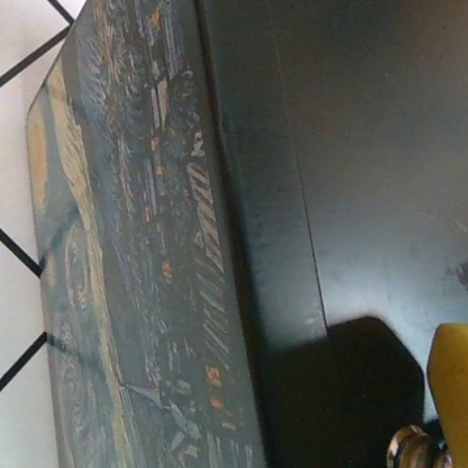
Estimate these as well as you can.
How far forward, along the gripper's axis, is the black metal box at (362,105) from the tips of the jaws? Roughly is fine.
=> 0.03 metres
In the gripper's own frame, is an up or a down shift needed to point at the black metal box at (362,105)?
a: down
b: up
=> b: up
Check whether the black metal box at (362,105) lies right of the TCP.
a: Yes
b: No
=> a: Yes
